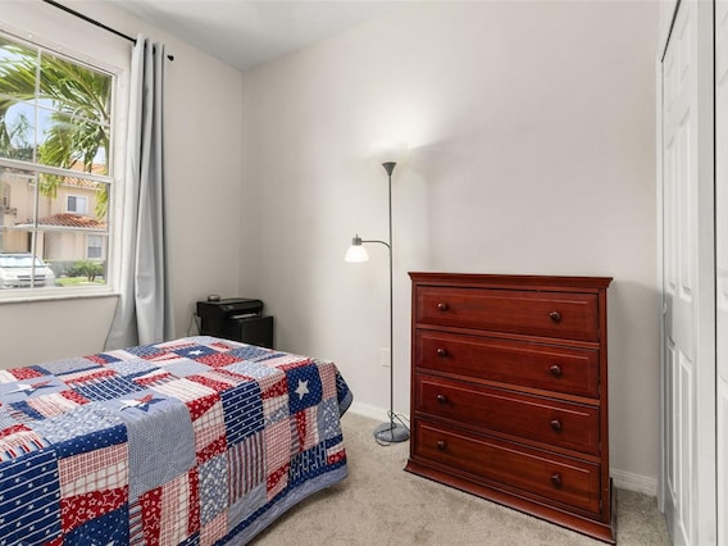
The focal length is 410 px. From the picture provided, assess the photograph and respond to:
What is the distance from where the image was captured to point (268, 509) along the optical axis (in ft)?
5.37

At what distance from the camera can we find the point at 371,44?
2.93m

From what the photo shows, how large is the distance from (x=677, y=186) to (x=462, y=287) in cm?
94

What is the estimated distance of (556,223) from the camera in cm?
225

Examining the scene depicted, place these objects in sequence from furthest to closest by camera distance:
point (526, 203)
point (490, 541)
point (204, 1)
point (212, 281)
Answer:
point (212, 281) > point (204, 1) > point (526, 203) > point (490, 541)

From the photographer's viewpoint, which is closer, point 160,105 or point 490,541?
point 490,541

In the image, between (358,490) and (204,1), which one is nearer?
(358,490)

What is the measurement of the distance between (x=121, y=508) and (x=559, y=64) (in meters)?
2.75

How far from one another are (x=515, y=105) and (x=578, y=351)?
4.67ft

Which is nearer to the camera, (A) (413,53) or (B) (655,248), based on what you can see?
(B) (655,248)

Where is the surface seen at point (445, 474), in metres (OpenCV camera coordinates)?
(0.41, 1.03, 2.09)

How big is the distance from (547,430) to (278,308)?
2270mm

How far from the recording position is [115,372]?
170 centimetres

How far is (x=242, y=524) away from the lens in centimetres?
152

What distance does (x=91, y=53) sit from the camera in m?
2.73

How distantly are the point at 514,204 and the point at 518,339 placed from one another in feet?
2.77

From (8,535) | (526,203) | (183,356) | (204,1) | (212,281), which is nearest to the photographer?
(8,535)

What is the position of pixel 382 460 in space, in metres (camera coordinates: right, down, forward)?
(0.10, 1.06, 2.29)

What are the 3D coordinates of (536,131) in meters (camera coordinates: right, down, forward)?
(0.96, -0.79, 2.31)

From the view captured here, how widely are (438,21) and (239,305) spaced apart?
2.48 meters

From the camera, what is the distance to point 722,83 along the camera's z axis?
3.54 feet

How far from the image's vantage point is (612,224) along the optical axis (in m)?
2.12

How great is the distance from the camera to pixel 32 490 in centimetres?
98
